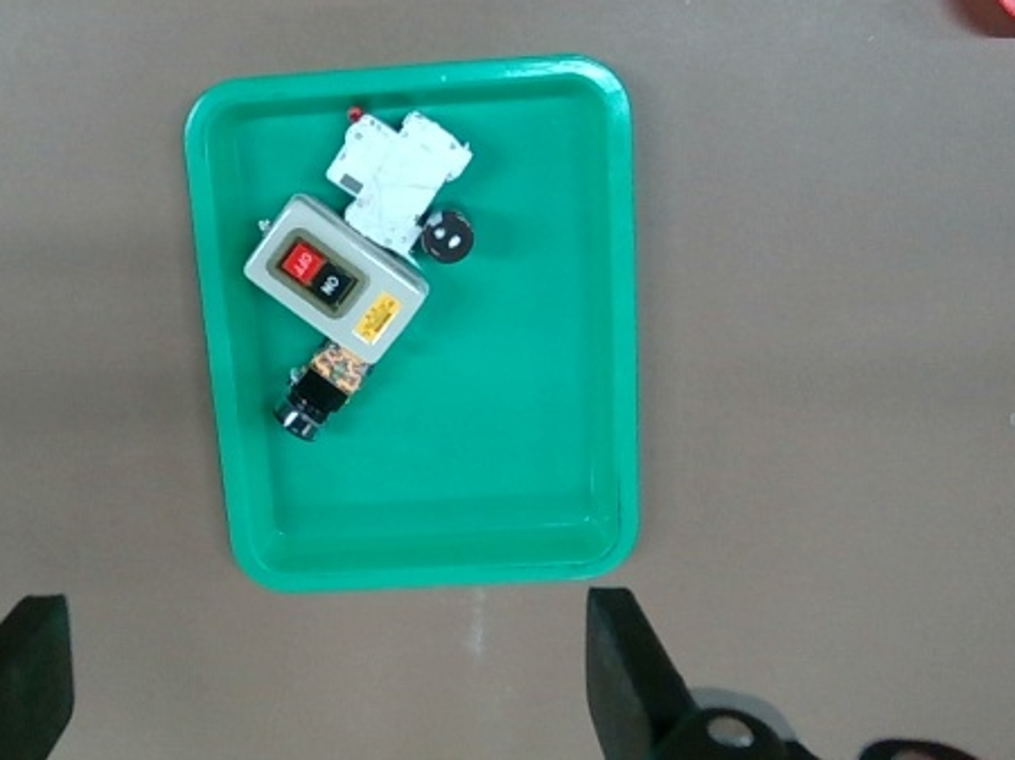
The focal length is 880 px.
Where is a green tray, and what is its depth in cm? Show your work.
Position in the image: (479, 461)
Edges: (404, 68), (429, 582)
Size in pixels = √((429 - 404)² + (582 - 68)²) = 515 px
Physical size ≈ 32.9 cm
Depth = focal length × physical size / size in pixels = 880 × 32.9 / 515 = 56.2 cm
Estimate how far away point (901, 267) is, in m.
0.545
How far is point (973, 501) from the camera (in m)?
0.575
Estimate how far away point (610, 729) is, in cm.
13.2
